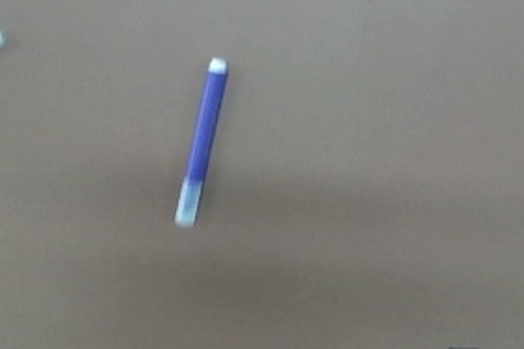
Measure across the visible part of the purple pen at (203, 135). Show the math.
True size ≈ 13.7 cm
Endpoints: (184, 224), (220, 57)
Apparent size = √((220 - 184)² + (224 - 57)²) = 171 px
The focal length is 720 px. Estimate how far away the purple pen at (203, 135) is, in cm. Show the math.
Distance = focal length · true size / apparent size = 720 · 13.7 / 171 = 57.7 cm
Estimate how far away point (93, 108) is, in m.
0.57
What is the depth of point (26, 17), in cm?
56.9
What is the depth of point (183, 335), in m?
0.59
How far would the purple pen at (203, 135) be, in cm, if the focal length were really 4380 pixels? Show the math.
Distance = focal length · true size / apparent size = 4380 · 13.7 / 171 = 350.9 cm
